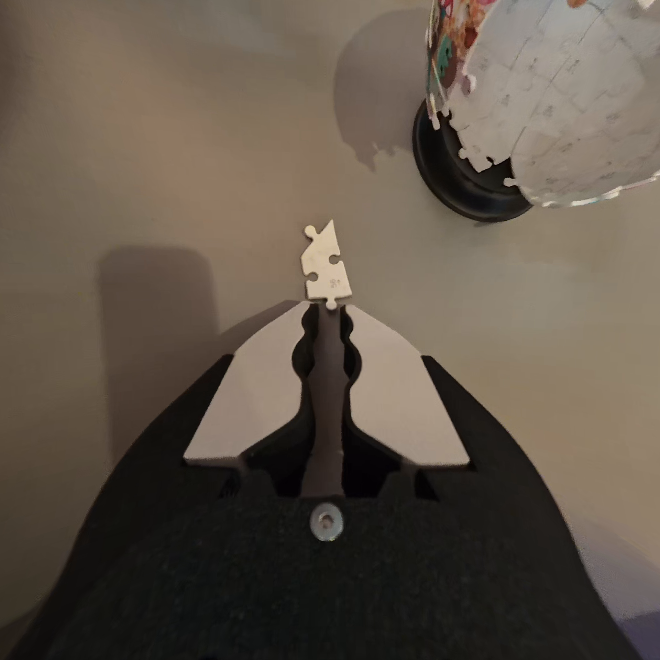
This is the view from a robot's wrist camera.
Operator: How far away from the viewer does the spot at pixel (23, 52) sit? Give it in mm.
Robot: I'd say 132 mm.
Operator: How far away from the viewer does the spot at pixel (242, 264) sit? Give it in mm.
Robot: I'd say 142 mm.
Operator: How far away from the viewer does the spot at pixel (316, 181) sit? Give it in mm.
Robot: I'd say 151 mm.
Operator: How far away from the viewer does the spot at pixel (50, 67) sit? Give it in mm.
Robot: I'd say 134 mm.
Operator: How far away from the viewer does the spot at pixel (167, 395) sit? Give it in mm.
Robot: I'd say 131 mm.
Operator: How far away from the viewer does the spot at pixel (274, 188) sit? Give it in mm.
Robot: I'd say 147 mm.
